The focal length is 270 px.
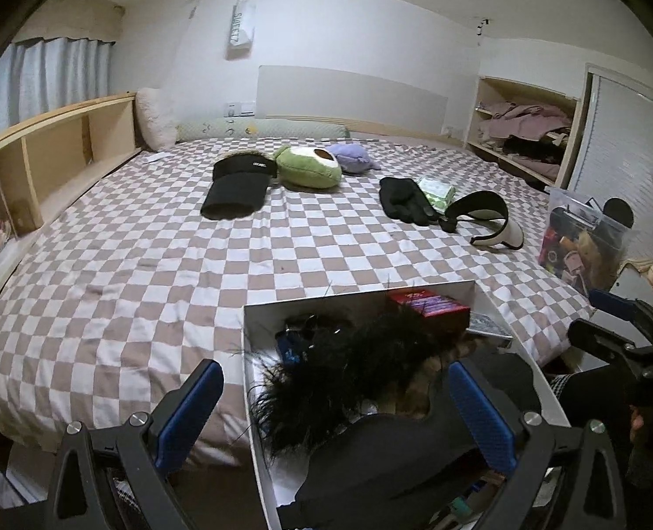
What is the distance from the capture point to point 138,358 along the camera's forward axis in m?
0.225

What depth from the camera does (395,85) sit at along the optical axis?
1.281m

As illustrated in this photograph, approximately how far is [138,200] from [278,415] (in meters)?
0.667

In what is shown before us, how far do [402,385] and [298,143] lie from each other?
1.170 metres

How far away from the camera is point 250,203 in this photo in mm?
560

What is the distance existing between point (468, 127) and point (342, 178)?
4.472 ft

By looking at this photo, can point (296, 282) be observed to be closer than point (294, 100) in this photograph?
Yes

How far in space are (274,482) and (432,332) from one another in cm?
19.6

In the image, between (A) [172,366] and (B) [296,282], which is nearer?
(A) [172,366]

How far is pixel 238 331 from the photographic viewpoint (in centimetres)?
29.1

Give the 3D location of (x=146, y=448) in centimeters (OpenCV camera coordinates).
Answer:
(-5.1, 5.0, 4.9)

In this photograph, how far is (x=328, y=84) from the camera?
4.013 ft

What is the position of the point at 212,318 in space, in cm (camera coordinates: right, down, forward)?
(-13.8, 6.3, 30.0)

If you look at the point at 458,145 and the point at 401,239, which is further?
the point at 458,145

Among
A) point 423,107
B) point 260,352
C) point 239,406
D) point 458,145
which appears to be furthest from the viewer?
point 458,145

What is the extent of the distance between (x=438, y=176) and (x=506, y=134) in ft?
2.559

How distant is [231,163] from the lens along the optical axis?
57.8cm

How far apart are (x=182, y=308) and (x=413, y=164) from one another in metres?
1.054

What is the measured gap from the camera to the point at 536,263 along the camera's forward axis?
518 millimetres

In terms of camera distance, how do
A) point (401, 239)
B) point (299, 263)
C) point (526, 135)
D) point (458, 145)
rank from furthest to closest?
1. point (458, 145)
2. point (526, 135)
3. point (401, 239)
4. point (299, 263)

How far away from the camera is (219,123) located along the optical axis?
1.143m

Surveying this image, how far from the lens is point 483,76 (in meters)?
1.232

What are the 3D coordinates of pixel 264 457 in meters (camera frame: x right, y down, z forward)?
(-0.052, 0.157, 0.176)
